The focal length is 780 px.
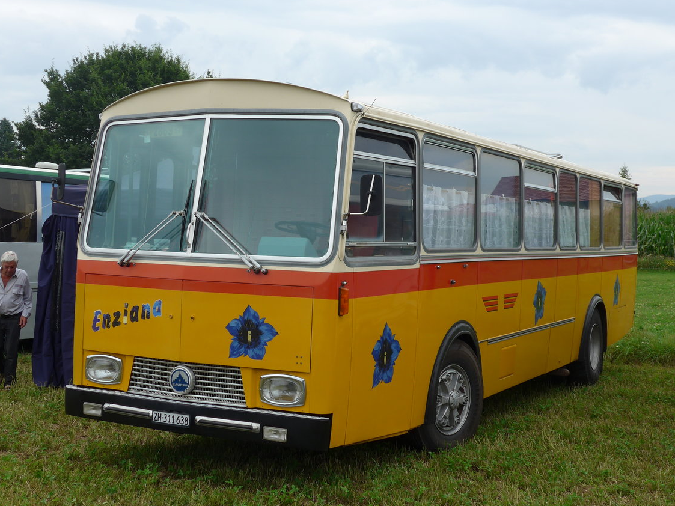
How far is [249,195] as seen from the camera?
18.0 feet

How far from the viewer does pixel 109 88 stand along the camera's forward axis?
3857cm

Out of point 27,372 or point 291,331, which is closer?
point 291,331

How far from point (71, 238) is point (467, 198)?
180 inches

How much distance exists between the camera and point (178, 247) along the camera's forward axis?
5624 mm

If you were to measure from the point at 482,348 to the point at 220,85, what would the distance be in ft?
11.5

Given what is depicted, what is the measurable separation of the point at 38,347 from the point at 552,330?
19.5 ft

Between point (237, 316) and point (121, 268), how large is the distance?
1.07 metres

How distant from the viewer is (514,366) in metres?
8.20

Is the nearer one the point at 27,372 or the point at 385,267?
the point at 385,267

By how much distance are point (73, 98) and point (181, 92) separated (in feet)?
118

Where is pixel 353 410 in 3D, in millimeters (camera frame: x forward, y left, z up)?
(5470, -113, -1096)

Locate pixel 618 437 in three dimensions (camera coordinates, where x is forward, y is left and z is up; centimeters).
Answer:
(728, -261, -171)

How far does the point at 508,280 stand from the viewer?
7.93m

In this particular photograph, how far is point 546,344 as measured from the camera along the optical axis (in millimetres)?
9034

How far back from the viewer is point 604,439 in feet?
23.7

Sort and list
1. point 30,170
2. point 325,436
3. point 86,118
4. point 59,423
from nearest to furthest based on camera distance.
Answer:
point 325,436 < point 59,423 < point 30,170 < point 86,118

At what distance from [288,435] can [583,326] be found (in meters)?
6.16

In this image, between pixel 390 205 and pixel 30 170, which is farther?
pixel 30 170

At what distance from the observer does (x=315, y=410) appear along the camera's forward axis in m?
5.21

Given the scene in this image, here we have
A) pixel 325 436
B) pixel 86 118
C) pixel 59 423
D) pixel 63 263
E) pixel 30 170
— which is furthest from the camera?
pixel 86 118

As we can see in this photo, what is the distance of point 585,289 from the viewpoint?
33.6 ft

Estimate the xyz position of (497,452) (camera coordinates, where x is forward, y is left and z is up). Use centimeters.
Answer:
(662, -135, -168)
